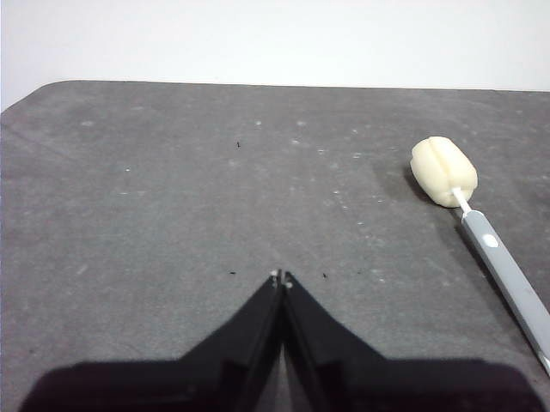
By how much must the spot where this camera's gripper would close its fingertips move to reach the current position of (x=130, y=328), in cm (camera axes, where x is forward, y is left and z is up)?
(12.7, 9.7, -4.8)

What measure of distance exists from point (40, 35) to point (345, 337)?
0.748 meters

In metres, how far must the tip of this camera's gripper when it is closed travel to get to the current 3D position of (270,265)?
0.184

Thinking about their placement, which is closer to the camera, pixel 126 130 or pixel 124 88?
pixel 126 130

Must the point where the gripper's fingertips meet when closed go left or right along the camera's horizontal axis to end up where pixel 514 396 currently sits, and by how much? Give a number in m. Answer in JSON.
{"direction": "right", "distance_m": 0.030}

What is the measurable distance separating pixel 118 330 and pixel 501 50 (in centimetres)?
76.6

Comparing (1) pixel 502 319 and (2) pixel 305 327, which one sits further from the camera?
(1) pixel 502 319

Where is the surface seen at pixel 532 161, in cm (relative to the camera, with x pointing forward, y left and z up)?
(49.5, -31.7, 5.7)

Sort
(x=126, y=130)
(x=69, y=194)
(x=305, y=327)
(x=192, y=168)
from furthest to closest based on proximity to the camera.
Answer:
(x=126, y=130)
(x=192, y=168)
(x=69, y=194)
(x=305, y=327)

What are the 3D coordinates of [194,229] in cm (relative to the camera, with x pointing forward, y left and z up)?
(34.0, 7.6, -2.0)

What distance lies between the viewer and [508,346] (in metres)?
0.254

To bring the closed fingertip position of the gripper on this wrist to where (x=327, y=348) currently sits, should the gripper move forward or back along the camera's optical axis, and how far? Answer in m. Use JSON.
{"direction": "back", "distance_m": 0.041}

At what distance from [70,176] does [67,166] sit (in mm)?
22

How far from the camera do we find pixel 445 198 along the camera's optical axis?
387 millimetres

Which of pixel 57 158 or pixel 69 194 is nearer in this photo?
pixel 69 194

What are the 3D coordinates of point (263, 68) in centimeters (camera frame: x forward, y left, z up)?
(68.8, 3.2, 24.4)

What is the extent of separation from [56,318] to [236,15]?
55.1 centimetres

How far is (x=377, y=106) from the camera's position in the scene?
0.644 metres

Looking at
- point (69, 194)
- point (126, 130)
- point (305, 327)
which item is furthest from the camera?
point (126, 130)

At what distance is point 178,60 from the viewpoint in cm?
67.1

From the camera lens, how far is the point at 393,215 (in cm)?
37.7

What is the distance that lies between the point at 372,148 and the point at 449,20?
34.2 centimetres

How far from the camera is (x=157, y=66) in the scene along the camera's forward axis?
67.4cm

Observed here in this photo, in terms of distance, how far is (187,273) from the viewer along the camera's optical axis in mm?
295

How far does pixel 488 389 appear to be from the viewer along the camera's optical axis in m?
0.052

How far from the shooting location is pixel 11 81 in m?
0.669

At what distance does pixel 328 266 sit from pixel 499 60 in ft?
2.060
